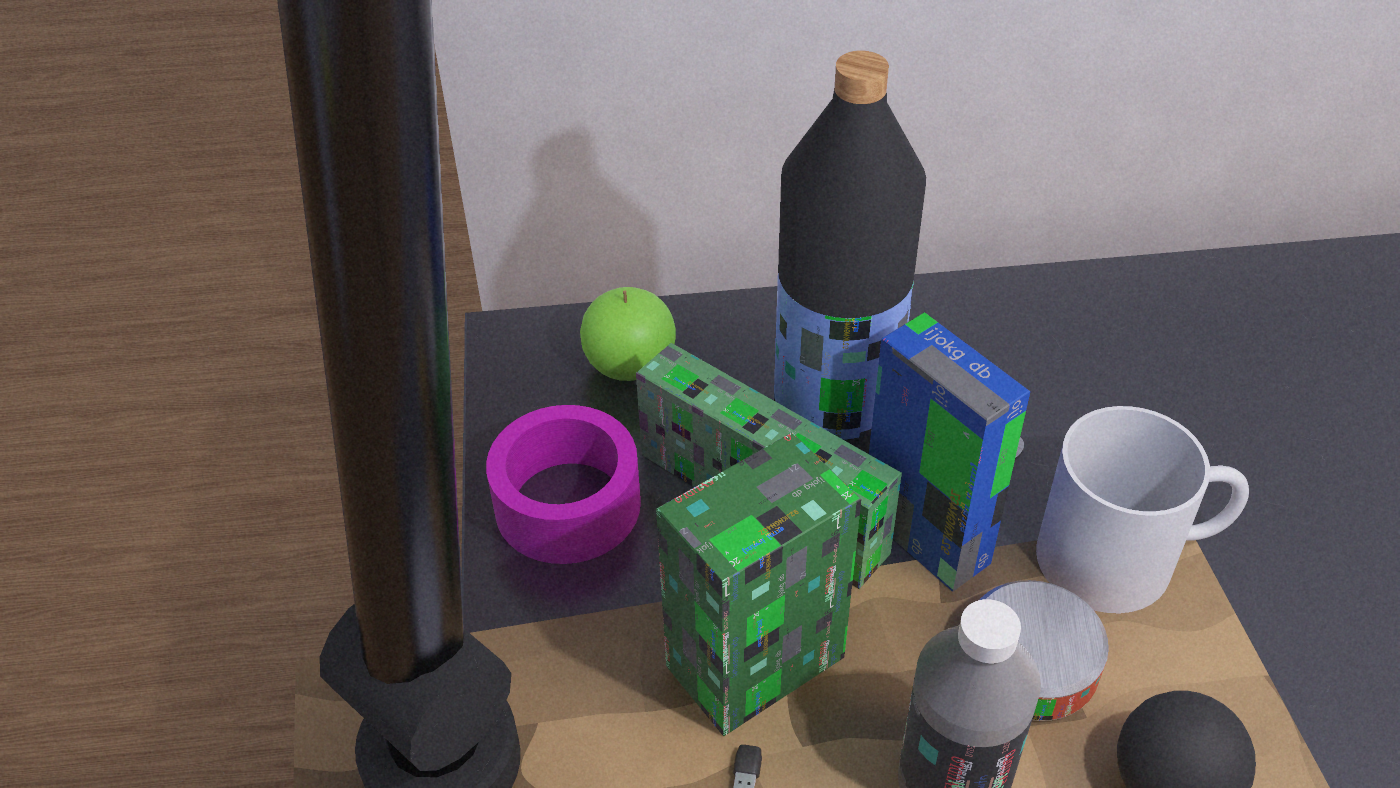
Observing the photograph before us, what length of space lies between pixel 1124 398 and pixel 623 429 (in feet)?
1.24

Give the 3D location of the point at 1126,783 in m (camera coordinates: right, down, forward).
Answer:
(0.241, 0.220, 0.782)

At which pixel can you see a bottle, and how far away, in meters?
(845, 251), 0.828 meters

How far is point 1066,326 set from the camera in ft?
3.55

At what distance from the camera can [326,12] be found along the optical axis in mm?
478

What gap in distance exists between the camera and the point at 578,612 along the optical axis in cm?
90.5

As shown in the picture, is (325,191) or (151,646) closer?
(325,191)

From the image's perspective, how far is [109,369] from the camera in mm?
1950

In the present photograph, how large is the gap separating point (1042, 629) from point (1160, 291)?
0.38m

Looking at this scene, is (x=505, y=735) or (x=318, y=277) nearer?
(x=318, y=277)

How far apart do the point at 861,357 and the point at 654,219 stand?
0.47 metres

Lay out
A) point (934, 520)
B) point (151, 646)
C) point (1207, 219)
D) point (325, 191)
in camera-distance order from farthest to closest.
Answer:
point (151, 646) > point (1207, 219) > point (934, 520) > point (325, 191)

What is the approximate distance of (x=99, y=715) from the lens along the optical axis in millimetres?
1570

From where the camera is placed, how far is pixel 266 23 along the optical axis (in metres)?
2.56

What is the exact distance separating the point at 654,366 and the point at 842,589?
0.21 m

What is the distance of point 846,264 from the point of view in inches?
32.89

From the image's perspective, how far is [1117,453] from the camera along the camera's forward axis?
2.992 feet

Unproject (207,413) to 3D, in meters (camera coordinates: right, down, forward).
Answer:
(-0.673, 0.027, 1.889)
